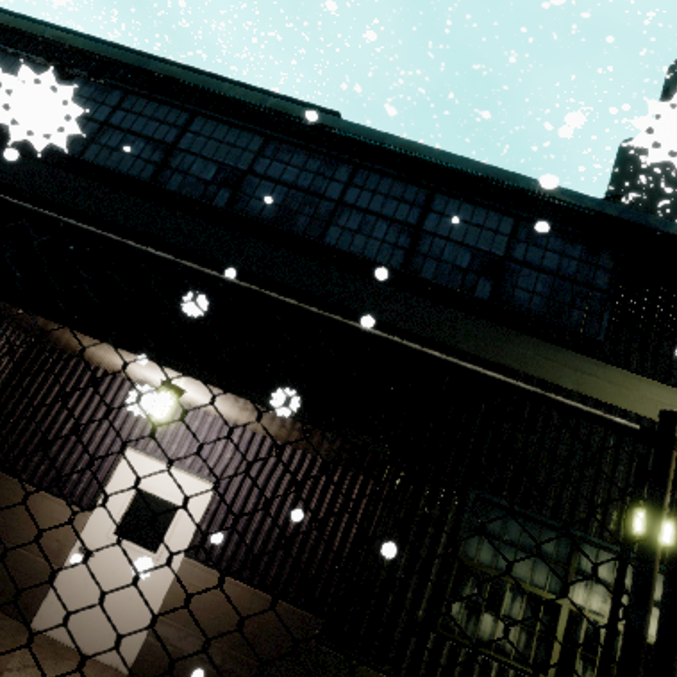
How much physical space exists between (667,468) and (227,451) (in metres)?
7.75

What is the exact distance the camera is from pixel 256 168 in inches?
325

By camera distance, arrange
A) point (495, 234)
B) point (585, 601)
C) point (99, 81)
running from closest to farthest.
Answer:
point (585, 601), point (495, 234), point (99, 81)

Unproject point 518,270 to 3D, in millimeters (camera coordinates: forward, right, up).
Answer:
(7550, 2444, 944)

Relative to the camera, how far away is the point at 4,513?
8626 mm

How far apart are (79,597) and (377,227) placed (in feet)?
21.2

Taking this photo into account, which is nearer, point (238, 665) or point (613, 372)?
point (613, 372)

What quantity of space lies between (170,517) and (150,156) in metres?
5.26

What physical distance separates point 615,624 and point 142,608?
8021 mm

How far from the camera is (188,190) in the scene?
8.18 metres

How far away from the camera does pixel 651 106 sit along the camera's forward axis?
0.93 metres

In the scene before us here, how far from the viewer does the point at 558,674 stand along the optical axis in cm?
604

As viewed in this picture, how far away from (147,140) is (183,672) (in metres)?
7.33

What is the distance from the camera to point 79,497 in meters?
8.65

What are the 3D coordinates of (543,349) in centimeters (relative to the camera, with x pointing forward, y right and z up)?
(702, 256, -10)

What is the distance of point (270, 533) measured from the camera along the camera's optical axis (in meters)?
8.38

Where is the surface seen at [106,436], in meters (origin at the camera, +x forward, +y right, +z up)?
(8.92, -3.46, -1.42)

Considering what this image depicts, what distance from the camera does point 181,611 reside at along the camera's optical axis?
26.6 feet

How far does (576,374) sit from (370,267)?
2884 mm

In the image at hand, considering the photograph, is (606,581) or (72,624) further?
(72,624)

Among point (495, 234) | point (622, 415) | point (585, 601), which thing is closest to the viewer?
point (585, 601)

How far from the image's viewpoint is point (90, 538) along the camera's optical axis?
8508mm
